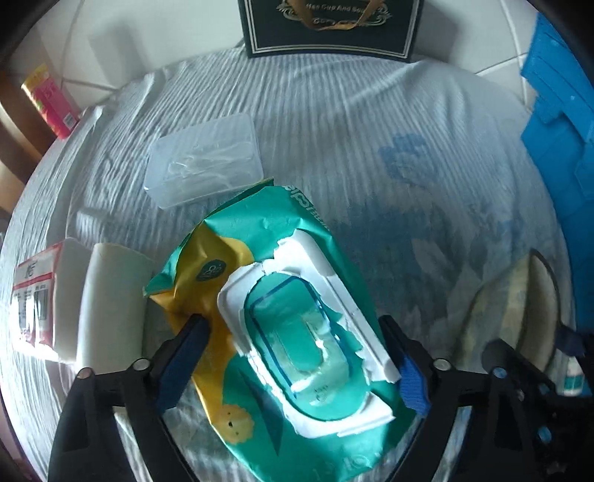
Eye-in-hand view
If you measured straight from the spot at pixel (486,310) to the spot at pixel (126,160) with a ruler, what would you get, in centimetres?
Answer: 35.8 centimeters.
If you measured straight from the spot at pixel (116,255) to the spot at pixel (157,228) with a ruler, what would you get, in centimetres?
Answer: 5.5 centimeters.
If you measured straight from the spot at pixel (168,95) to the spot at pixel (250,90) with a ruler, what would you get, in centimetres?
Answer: 13.4 centimeters.
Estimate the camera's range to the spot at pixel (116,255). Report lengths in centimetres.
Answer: 10.1 centimeters.
